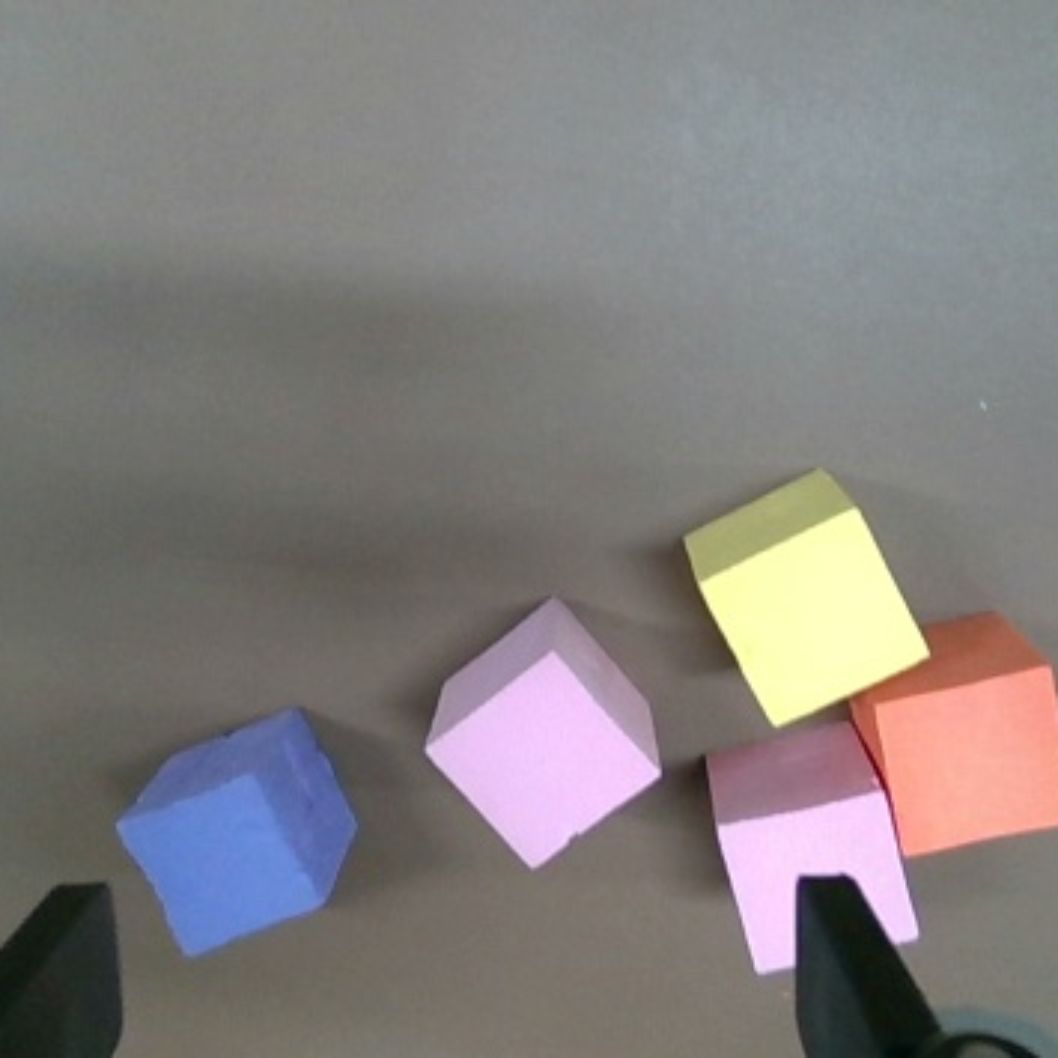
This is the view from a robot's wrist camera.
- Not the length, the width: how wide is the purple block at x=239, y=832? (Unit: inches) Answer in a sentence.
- The width across the purple block at x=239, y=832 works out to 3.1 in.
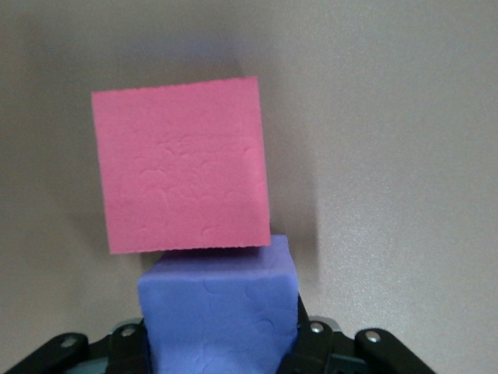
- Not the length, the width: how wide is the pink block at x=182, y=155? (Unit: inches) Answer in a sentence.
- The width across the pink block at x=182, y=155 works out to 2.3 in.
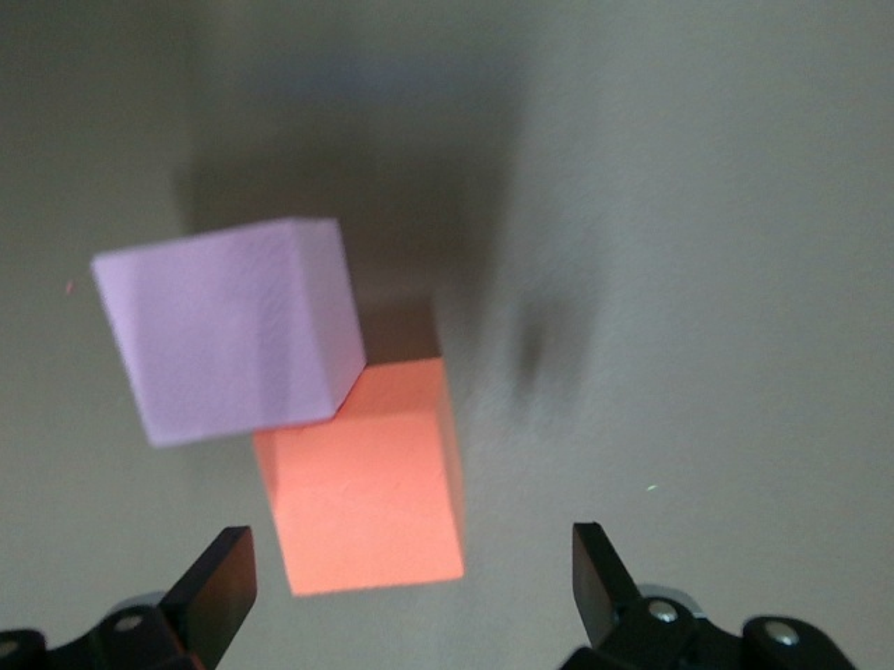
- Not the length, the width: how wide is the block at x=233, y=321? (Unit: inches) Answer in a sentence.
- The width across the block at x=233, y=321 works out to 3.0 in.
